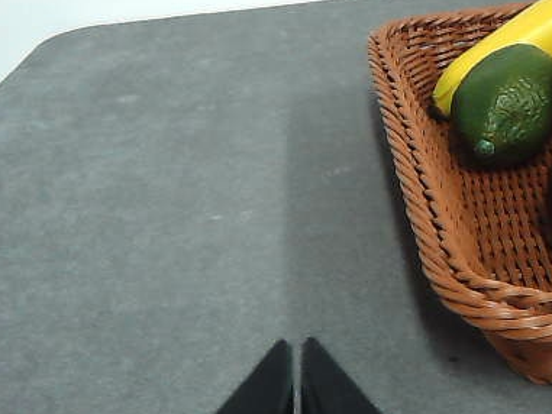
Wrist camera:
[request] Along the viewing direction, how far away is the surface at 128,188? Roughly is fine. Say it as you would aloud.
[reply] Forty-two centimetres.
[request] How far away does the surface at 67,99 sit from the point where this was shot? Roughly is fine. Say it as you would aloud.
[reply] Fifty-six centimetres.
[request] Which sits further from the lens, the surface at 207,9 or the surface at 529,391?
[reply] The surface at 207,9.
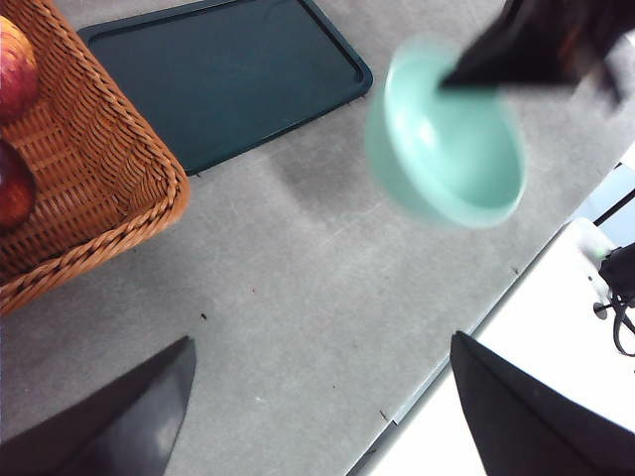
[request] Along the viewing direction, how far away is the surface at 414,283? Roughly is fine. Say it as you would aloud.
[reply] Forty-two centimetres.
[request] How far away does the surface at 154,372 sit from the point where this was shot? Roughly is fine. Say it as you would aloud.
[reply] Ten centimetres.
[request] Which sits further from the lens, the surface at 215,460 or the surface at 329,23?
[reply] The surface at 329,23.
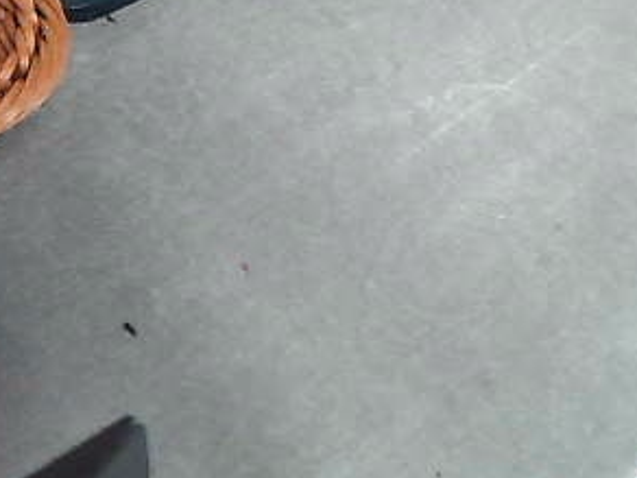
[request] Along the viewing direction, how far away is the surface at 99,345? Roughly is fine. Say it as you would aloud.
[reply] Thirty-three centimetres.
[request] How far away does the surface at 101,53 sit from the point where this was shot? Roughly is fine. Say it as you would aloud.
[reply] Thirty-seven centimetres.
